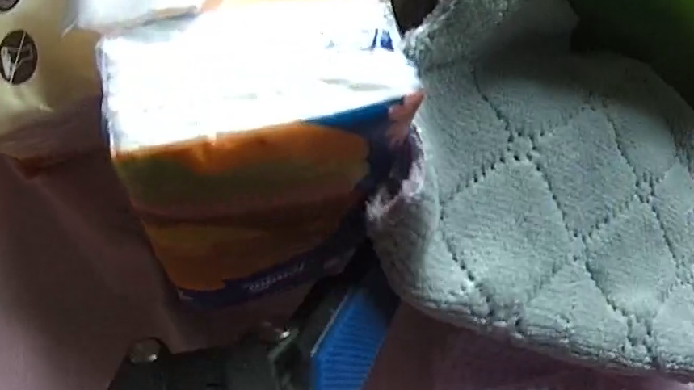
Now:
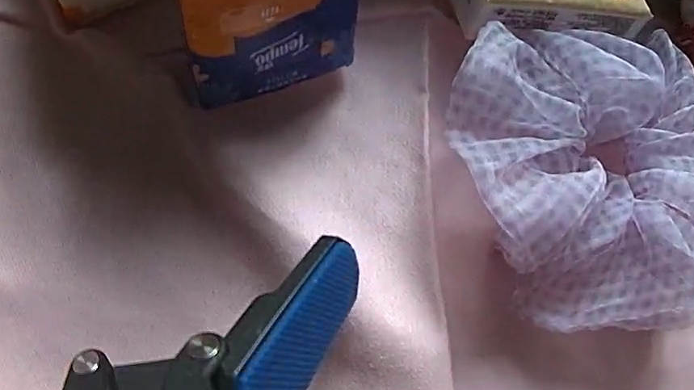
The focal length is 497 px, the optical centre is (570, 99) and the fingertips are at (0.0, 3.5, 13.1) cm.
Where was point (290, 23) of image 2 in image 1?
[290, 261]
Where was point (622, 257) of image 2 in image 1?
out of view
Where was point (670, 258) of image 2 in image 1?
out of view
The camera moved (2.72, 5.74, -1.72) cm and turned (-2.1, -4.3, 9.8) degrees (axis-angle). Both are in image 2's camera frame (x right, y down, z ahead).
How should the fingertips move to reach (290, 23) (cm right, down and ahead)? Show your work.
Same point in image 1: (290, 261)
Lens distortion: too large to triangulate
Depth: about 11.1 cm
Right of the camera: about -7.1 cm
Down from the camera: about -1.9 cm
Offset = (right, down, depth) - fingertips = (-7.1, -1.9, 11.1) - (0.0, 3.5, 13.1) = (-7.1, -5.4, -2.0) cm
If I closed now, would that point be between the fingertips? no
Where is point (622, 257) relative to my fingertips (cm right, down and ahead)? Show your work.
Same point in image 1: out of view, so can't triangulate
Depth: about 14.4 cm
Right of the camera: about 1.6 cm
Down from the camera: about 4.8 cm
Offset = (right, down, depth) - fingertips = (1.6, 4.8, 14.4) - (0.0, 3.5, 13.1) = (1.6, 1.3, 1.3) cm
If I closed now, would that point be between the fingertips? maybe
